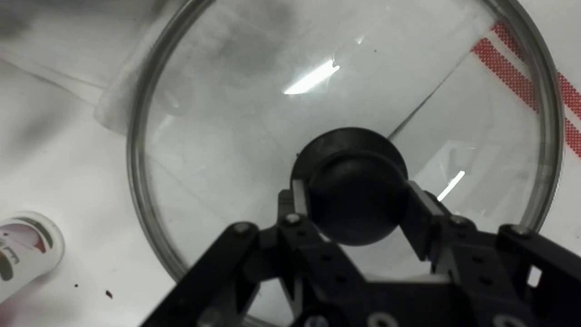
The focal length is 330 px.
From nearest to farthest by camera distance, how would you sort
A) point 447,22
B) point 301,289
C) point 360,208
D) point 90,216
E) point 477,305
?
1. point 477,305
2. point 301,289
3. point 360,208
4. point 447,22
5. point 90,216

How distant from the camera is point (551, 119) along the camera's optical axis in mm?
192

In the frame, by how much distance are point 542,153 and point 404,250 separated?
10.1 cm

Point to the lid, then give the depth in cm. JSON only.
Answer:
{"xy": [336, 105], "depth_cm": 19.7}

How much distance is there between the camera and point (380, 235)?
0.155 meters

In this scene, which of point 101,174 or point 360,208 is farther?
point 101,174

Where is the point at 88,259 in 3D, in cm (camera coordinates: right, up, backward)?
(-13.9, -6.4, -22.7)

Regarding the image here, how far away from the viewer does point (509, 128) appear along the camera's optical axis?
0.200 m

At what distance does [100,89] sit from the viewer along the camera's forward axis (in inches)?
7.74

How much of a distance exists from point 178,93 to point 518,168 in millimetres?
211

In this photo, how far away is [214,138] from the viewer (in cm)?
20.1

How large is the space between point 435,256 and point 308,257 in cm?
6.0

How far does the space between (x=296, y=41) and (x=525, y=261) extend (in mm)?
149

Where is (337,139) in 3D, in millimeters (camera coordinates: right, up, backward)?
(22, 12, -164)

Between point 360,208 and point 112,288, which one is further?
point 112,288

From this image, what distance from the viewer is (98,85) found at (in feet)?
0.643

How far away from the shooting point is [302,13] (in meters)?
0.185

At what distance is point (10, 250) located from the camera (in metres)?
0.186
